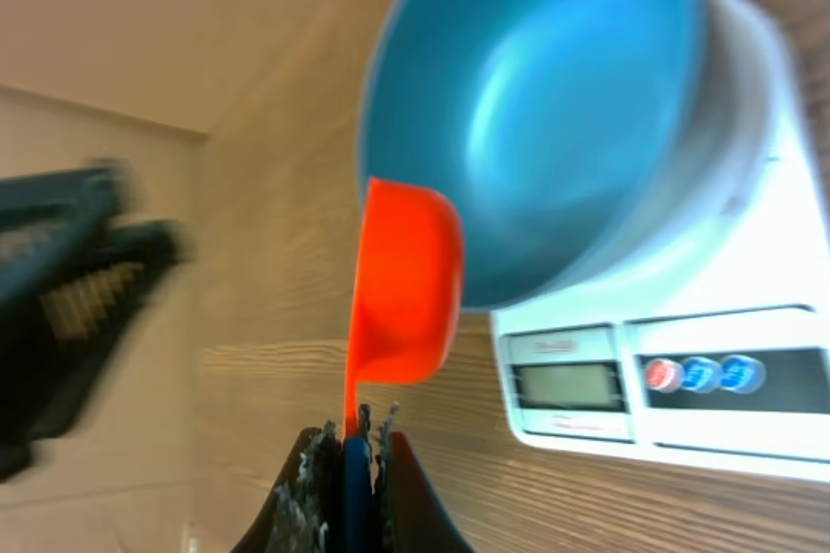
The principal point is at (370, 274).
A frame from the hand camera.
Where would the display be in the camera's coordinate system (x right, y down, z forward)? Give x, y, z in millimeters.
Answer:
(101, 56, 246)
